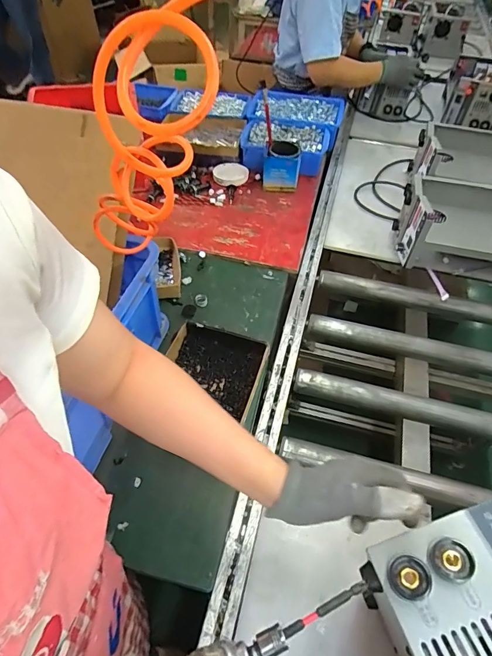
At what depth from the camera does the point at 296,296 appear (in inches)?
35.62

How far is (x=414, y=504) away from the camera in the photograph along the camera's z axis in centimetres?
32.6

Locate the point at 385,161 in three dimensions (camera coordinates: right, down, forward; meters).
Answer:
(0.456, -0.542, 1.299)

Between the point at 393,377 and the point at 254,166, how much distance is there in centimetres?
71.3

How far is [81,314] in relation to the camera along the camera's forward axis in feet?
1.040

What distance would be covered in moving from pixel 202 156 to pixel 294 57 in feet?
1.583

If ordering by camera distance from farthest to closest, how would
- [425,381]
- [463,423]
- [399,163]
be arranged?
[399,163] → [425,381] → [463,423]

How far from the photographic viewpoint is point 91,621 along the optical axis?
15.45 inches

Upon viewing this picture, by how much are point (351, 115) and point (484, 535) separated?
5.205ft

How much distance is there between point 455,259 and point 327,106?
0.682 metres

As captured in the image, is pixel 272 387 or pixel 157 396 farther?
pixel 272 387

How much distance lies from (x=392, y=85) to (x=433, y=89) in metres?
0.393

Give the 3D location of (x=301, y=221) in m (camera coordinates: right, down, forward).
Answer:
(0.147, -0.283, 1.055)

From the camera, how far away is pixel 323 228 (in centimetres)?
104.9

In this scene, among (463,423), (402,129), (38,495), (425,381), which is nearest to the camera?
(38,495)

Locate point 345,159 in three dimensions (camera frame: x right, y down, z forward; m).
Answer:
(0.332, -0.563, 1.329)

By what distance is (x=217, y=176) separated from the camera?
3.714ft

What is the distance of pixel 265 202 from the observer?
108.7cm

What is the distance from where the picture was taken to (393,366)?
110.9 centimetres

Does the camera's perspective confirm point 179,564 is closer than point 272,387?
Yes

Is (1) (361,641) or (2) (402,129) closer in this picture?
(1) (361,641)

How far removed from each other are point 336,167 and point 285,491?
1144 millimetres

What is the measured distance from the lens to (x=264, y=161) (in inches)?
42.29
